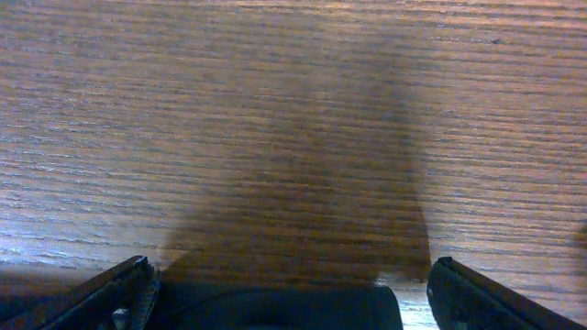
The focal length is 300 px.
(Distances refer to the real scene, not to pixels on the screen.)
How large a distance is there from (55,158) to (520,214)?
0.519ft

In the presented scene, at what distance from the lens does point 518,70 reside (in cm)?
9.9

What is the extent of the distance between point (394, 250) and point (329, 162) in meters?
0.037

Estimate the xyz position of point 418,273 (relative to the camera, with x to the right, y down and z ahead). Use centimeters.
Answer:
(4.3, 3.7, 10.1)

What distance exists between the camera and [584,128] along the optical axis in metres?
0.100

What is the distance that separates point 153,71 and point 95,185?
0.043 metres

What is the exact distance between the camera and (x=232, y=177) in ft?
0.326

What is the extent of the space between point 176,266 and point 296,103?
6.8 cm

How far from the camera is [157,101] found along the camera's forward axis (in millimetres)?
98

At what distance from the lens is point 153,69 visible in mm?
98

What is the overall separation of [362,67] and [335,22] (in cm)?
1.7

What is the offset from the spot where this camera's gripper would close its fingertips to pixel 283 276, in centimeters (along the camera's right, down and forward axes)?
(-0.2, 0.3, 0.5)

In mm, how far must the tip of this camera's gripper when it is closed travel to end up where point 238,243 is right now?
20

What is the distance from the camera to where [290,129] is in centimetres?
9.9

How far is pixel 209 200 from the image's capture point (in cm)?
9.9

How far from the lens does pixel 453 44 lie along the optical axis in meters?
0.099

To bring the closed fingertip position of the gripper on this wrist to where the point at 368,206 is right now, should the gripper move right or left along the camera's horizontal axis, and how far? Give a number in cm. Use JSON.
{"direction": "right", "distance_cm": 2.6}

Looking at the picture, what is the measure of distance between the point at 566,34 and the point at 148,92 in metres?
0.141

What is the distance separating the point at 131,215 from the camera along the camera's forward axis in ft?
0.326

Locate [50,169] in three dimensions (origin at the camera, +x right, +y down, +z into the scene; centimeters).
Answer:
(-8.0, 0.2, 9.9)

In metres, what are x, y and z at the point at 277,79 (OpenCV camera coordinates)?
(-0.004, -0.028, 0.098)
